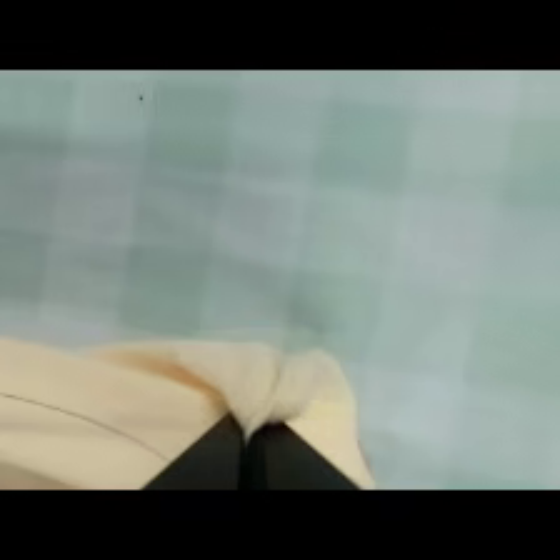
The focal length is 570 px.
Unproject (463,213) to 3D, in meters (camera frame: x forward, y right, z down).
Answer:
(0.242, 0.093, -0.041)

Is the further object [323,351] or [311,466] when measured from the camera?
[323,351]

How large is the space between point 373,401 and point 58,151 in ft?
0.610

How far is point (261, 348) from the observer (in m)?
0.262

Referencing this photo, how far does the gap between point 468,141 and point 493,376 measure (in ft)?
0.326

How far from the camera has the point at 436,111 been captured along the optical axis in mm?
244

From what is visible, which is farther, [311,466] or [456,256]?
[456,256]

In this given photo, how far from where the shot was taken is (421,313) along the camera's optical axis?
24.7cm

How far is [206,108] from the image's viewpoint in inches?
10.30

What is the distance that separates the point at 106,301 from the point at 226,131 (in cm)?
9.6

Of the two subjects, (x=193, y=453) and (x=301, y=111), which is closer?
(x=193, y=453)

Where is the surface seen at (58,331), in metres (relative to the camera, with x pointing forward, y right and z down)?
(0.274, -0.088, 0.009)

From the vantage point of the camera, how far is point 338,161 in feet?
0.826

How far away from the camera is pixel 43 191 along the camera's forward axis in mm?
274

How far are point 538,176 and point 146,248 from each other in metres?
0.173

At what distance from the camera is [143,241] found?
267mm

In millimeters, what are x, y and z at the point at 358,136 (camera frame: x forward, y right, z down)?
(250, 51, -76)

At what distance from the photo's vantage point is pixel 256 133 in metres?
0.258

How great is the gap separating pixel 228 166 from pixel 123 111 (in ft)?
0.185

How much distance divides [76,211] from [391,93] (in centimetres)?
15.2

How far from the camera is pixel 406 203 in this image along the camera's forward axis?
0.807ft
